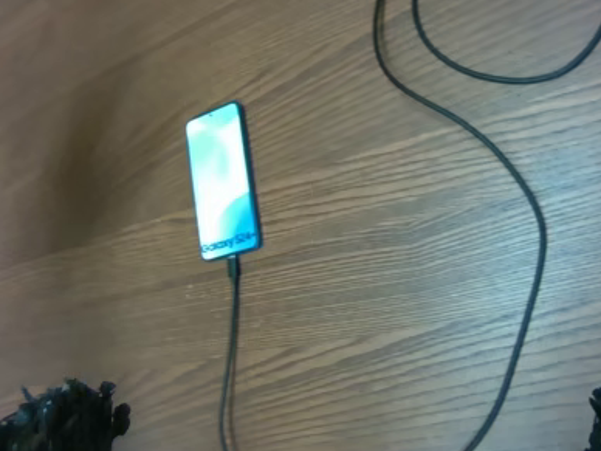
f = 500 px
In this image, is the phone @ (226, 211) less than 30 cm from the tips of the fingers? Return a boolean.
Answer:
false
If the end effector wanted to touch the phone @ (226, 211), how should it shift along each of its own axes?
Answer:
left 13.4 cm / down 12.9 cm / forward 40.4 cm
